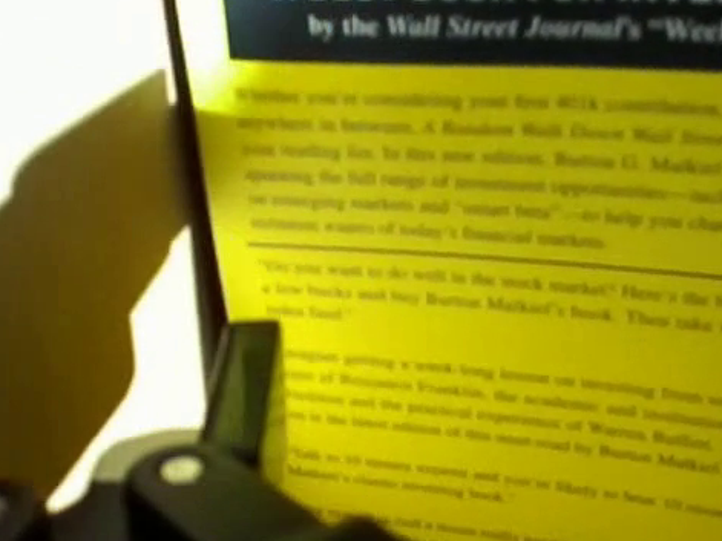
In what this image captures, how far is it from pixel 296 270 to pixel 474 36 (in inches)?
2.19

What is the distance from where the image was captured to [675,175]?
0.175m

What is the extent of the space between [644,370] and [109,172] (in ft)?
0.315

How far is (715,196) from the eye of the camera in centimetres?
17.5

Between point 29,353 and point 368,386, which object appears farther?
point 368,386

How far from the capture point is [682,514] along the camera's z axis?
207mm

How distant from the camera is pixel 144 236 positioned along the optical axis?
0.181 metres

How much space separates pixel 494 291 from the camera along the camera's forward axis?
19.4 centimetres

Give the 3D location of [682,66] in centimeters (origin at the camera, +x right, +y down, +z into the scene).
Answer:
(4.8, -3.0, 16.6)

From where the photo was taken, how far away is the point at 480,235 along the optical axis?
0.189 metres

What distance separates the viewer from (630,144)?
17.4 centimetres

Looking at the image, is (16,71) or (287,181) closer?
(16,71)

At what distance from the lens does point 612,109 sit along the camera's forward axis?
172 millimetres

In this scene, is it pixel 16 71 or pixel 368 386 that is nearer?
pixel 16 71

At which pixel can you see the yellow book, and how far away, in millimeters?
(621, 190), 179 millimeters

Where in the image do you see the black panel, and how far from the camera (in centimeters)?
(643, 6), 16.3 centimeters

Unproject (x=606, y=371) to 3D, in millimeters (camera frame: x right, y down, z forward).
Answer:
(43, 18, 196)

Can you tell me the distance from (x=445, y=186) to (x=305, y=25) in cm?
3.5

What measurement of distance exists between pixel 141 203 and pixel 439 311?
0.056 meters
